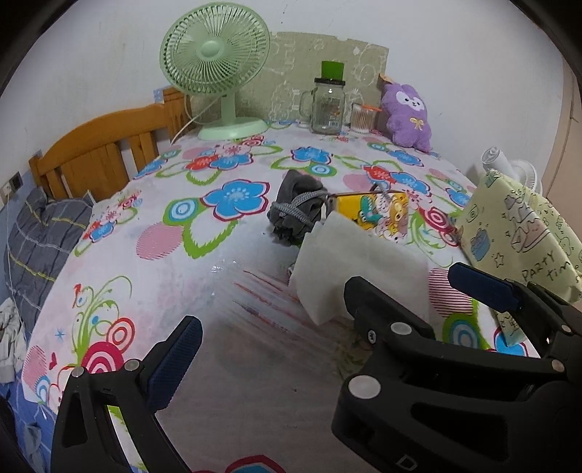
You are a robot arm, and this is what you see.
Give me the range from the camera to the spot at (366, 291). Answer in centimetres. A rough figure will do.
9 cm

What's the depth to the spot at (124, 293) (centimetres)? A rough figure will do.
15 cm

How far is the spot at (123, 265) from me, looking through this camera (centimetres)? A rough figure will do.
18 cm

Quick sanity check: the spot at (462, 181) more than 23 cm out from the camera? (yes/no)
Yes

